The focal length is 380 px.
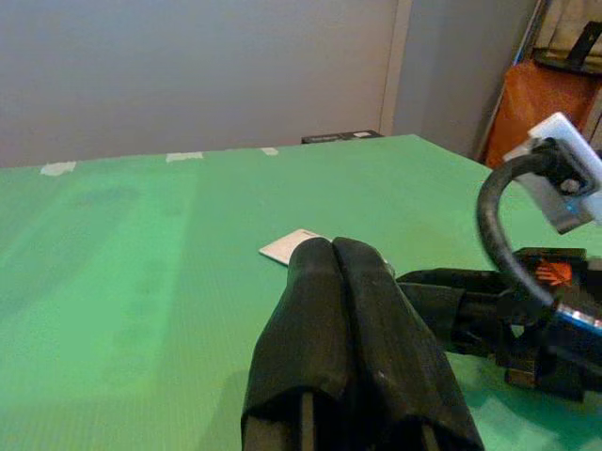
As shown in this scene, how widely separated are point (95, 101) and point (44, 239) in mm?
359

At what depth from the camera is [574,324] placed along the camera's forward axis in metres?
0.117

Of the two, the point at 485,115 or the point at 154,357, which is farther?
the point at 485,115

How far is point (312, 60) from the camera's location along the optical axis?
2.399 feet

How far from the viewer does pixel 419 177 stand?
45.2cm

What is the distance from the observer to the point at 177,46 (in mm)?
603

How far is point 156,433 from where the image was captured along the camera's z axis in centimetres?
17.5

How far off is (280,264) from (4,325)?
0.174m

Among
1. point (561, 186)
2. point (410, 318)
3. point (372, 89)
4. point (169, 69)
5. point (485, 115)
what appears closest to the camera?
point (410, 318)

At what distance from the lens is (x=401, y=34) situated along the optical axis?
31.18 inches

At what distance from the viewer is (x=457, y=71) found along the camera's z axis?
896 millimetres

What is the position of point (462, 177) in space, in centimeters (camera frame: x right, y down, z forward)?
(18.7, -5.9, 45.9)

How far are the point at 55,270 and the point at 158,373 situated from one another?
5.16 inches

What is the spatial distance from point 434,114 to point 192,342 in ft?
2.820

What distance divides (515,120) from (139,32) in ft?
2.604

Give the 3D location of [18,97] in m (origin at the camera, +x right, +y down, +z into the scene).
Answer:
(-0.404, -0.182, 0.533)

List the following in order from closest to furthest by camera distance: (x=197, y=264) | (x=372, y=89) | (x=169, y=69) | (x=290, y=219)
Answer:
(x=197, y=264)
(x=290, y=219)
(x=169, y=69)
(x=372, y=89)

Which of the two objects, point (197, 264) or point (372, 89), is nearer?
point (197, 264)

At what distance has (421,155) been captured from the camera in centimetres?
51.4

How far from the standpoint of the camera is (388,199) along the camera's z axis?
0.394 metres

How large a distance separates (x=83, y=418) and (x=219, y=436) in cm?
6.5

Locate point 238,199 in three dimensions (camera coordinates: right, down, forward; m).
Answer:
(-0.066, -0.026, 0.377)

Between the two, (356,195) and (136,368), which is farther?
(356,195)
